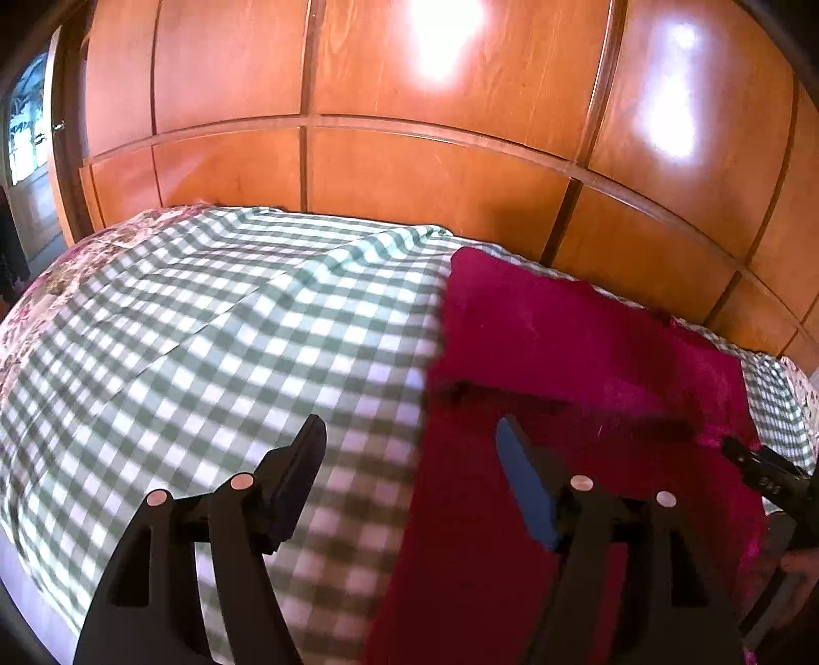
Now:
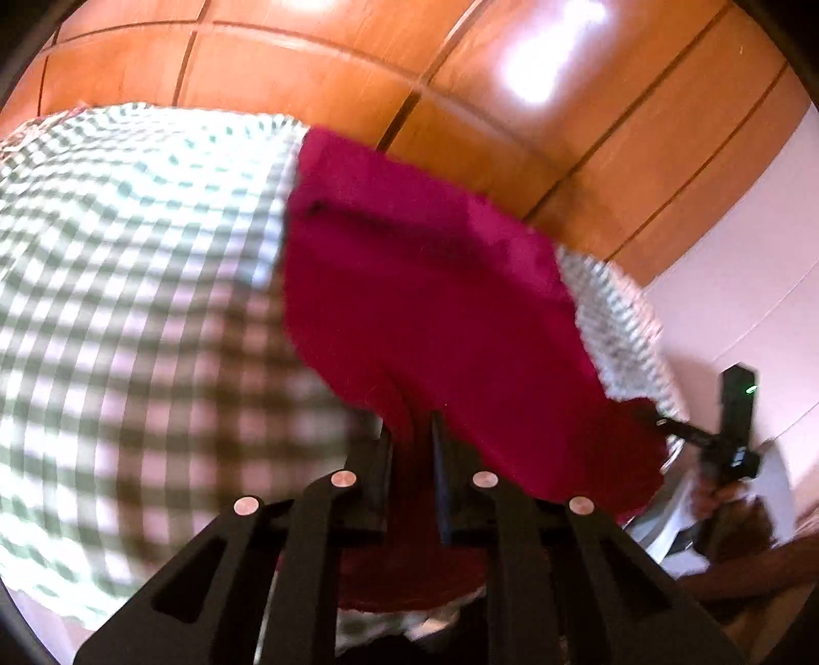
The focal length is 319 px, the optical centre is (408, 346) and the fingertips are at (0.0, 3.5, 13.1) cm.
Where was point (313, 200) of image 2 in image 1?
[455, 379]
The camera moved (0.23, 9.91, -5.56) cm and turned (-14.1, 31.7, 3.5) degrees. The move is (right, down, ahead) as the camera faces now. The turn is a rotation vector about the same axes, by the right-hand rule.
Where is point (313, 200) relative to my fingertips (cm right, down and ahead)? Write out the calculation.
Same point in image 1: (455, 379)
Lens distortion: too large to triangulate
Estimated depth ≈ 26.5 cm
Right of the camera ≈ -8.9 cm
Down from the camera ≈ -13.6 cm
From the fingertips = (right, down, depth) − fingertips = (-8.9, -13.6, 26.5) − (0.0, 3.5, 13.1) = (-8.9, -17.1, 13.4) cm
Between the fingers? no
